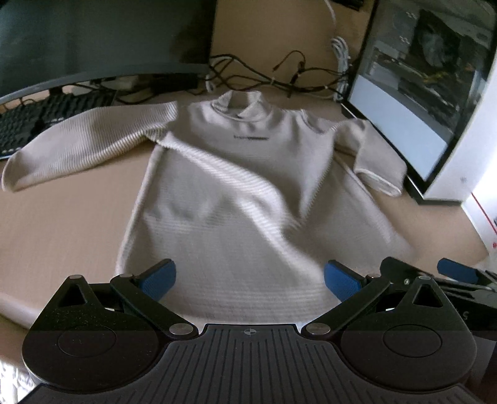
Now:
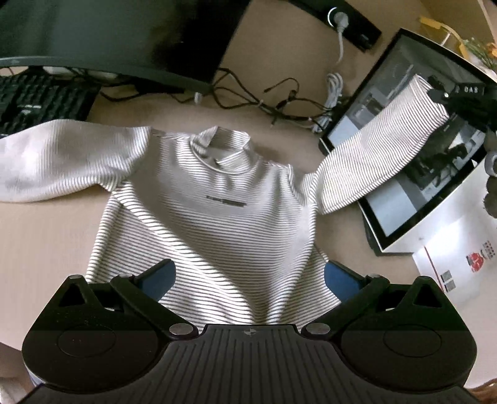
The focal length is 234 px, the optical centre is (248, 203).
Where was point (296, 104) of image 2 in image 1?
[308, 75]
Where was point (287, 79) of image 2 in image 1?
[291, 53]
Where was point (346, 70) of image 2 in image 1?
[347, 33]
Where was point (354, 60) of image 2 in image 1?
[351, 21]
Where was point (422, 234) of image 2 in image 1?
[463, 173]
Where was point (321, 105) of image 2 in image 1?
[333, 71]
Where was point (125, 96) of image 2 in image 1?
[143, 99]
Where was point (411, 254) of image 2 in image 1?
[459, 203]
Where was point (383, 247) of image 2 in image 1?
[423, 193]
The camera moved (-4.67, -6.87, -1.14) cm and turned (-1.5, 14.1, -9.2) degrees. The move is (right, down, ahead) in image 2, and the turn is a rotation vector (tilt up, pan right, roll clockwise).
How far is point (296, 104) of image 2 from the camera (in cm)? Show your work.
Match in image 1: (308, 75)
Lens distortion: too large to triangulate
Estimated depth ≈ 55.5 cm
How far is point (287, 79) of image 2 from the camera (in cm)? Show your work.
Match in image 1: (291, 53)
Lens distortion: too large to triangulate
Estimated depth ≈ 49.5 cm
